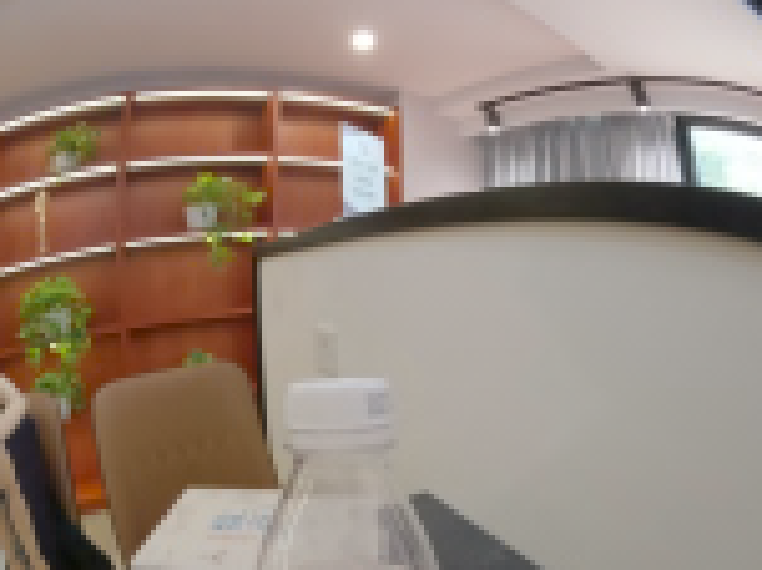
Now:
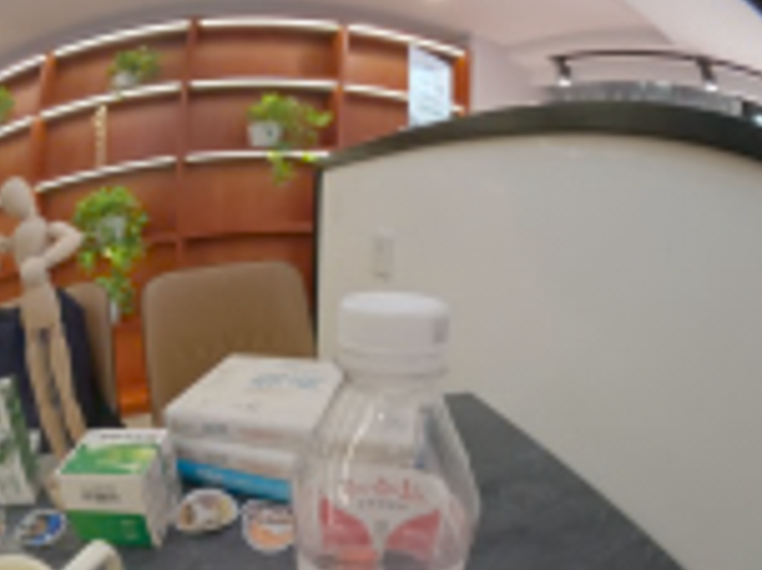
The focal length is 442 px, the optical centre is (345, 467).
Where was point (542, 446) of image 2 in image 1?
[504, 542]
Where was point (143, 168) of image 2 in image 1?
[85, 257]
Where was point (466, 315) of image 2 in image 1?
[416, 414]
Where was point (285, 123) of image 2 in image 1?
[220, 203]
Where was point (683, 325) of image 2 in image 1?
[639, 419]
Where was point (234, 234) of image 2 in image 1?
[177, 322]
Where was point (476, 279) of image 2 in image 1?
[424, 379]
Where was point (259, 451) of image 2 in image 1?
out of view
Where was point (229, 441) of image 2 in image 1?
out of view
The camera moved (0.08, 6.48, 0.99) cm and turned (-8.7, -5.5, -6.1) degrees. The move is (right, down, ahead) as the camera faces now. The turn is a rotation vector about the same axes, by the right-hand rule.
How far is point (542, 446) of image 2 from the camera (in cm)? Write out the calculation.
Match in image 1: (504, 542)
Lens distortion: too large to triangulate
Depth ~ 50.9 cm
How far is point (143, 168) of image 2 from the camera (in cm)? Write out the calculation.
Match in image 1: (85, 257)
Lens distortion: too large to triangulate
Depth ~ 169.5 cm
